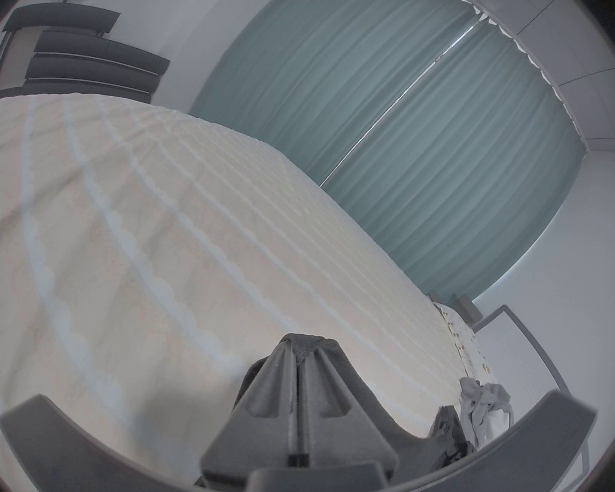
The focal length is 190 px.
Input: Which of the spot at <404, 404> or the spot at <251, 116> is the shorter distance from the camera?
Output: the spot at <404, 404>
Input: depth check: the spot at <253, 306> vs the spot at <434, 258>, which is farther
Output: the spot at <434, 258>
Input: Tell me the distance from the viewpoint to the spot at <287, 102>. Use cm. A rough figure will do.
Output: about 130 centimeters
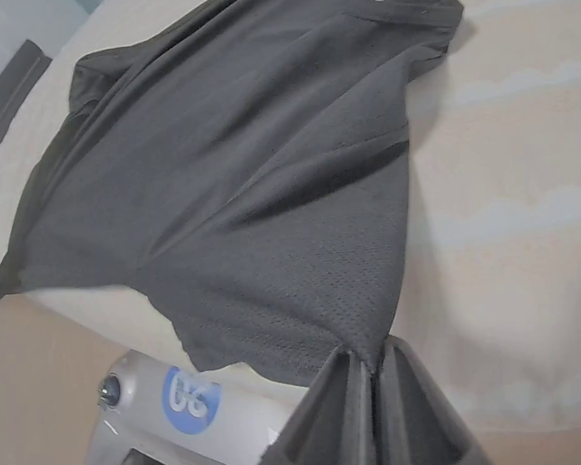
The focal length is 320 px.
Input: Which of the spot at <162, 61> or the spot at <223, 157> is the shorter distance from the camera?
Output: the spot at <223, 157>
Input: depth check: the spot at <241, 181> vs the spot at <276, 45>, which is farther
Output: the spot at <276, 45>
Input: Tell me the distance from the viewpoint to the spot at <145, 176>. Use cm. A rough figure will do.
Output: about 25 centimeters
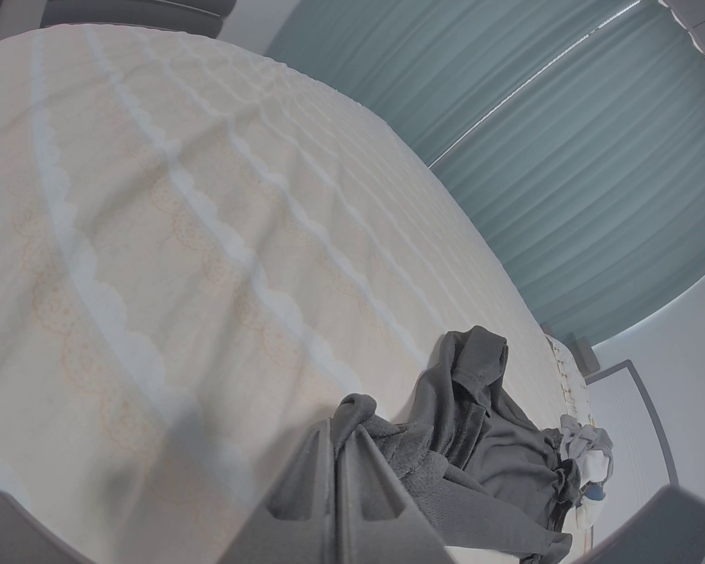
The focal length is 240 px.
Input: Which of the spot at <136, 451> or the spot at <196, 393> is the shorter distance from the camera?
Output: the spot at <136, 451>
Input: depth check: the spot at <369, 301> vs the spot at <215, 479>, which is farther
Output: the spot at <369, 301>
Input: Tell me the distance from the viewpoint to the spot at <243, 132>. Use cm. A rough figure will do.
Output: about 20 centimeters
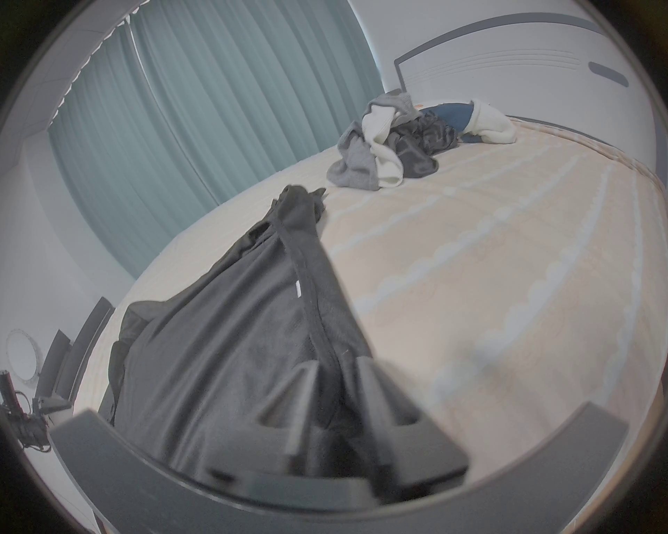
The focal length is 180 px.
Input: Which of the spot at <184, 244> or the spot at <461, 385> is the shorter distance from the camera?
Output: the spot at <461, 385>
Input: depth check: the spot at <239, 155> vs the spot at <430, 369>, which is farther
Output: the spot at <239, 155>
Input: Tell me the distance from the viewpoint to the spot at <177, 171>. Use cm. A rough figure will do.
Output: about 113 centimeters
